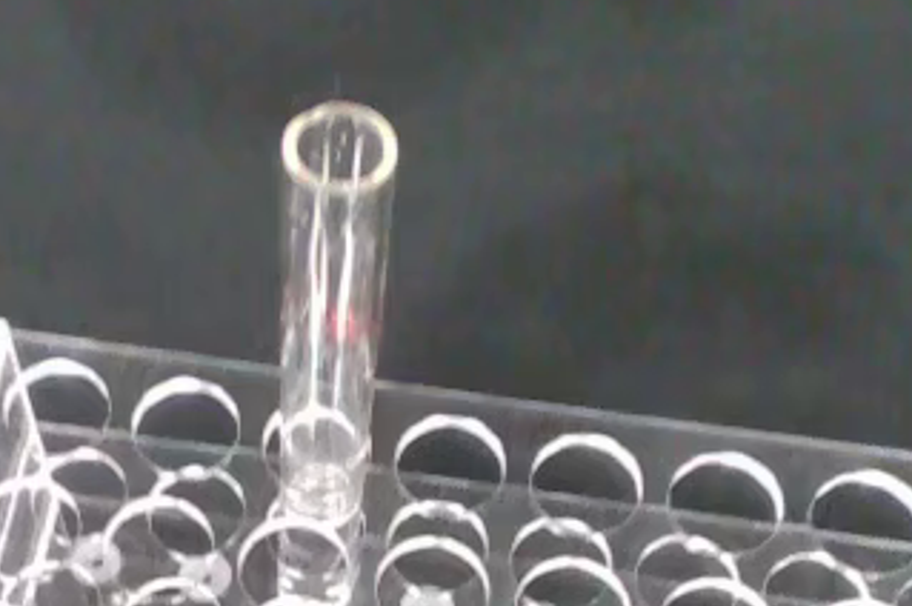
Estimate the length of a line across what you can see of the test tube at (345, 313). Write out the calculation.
Physical size ~ 1.5 cm
Opposite edges: (283, 312), (380, 315)
Apparent size = sqrt((380 - 283)**2 + (315 - 312)**2) = 97 px
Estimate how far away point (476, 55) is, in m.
0.441
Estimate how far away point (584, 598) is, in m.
0.327
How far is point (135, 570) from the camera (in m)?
0.337
